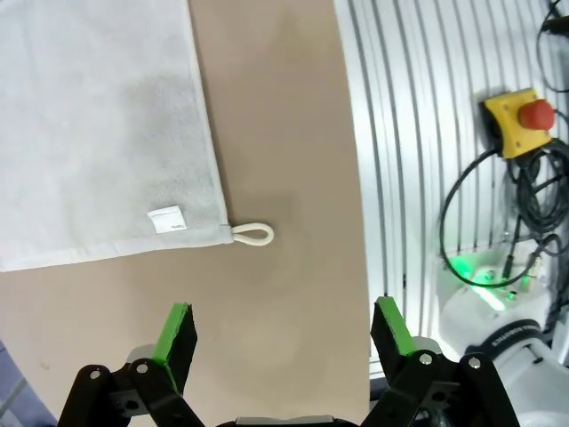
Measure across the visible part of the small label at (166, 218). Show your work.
Actual span: about 2.2 cm
Edges: (164, 208), (169, 231)
Span in the image = sqrt((169 - 164)^2 + (231 - 208)^2) = 24 px
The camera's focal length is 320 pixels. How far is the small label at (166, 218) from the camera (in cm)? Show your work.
Depth = focal length * actual span / span in the image = 320 * 2.2 / 24 = 29.3 cm
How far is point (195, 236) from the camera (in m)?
0.292
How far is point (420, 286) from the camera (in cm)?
46.0
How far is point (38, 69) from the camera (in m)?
0.238
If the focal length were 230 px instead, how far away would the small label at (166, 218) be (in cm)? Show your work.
Depth = focal length * actual span / span in the image = 230 * 2.2 / 24 = 21.1 cm
